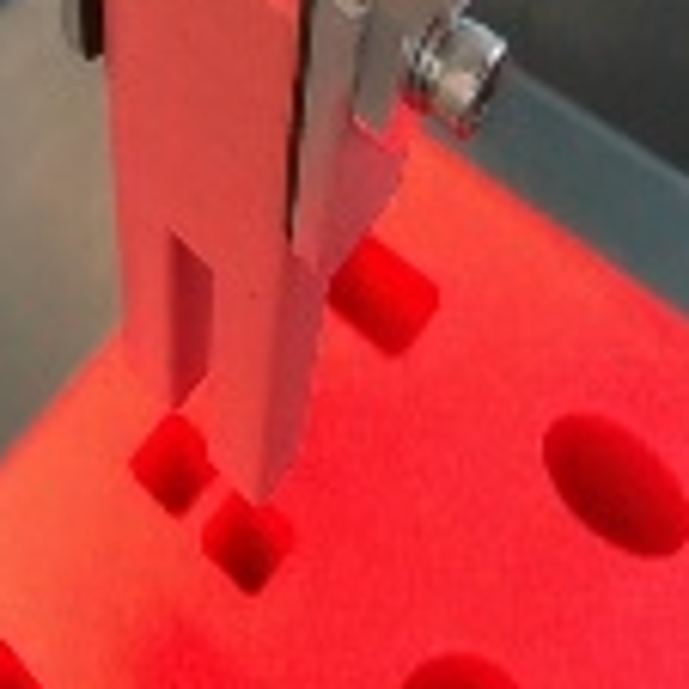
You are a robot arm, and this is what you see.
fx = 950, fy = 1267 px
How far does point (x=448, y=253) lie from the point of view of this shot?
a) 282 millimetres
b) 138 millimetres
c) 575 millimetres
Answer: a) 282 millimetres
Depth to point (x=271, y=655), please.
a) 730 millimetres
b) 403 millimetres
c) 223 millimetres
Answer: c) 223 millimetres
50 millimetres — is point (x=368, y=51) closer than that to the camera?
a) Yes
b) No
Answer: b) No
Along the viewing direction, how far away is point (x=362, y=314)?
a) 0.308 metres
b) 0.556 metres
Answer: a) 0.308 metres
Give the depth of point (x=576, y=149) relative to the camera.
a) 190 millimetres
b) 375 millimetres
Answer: b) 375 millimetres
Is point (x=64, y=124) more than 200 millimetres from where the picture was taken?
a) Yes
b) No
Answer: a) Yes
